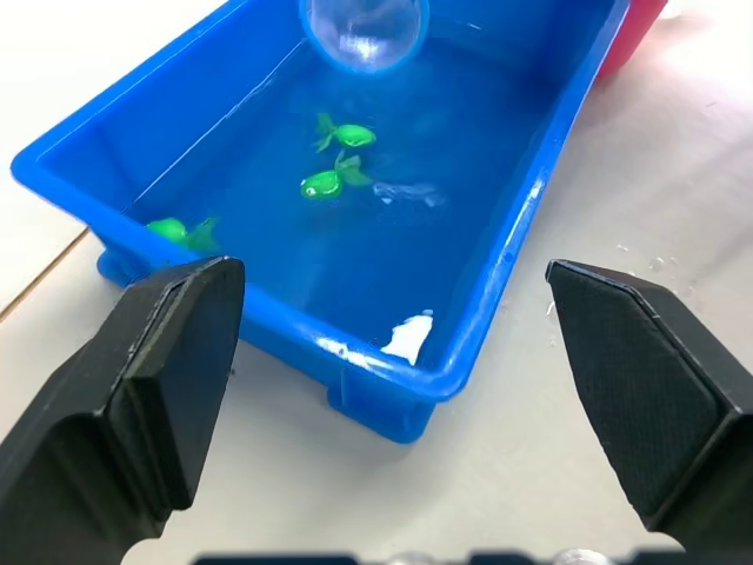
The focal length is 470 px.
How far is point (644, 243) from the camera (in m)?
0.270
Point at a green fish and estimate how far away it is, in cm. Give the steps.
Pixel: (354, 135)
Edges: (319, 133), (372, 133)
Size in pixels = 372 - 319 = 53 px
Actual size ~ 3.1 cm
Distance from the camera = focal length * actual size / size in pixels = 470 * 3.1 / 53 = 27.5 cm
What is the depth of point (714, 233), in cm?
27.5
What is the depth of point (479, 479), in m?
0.194
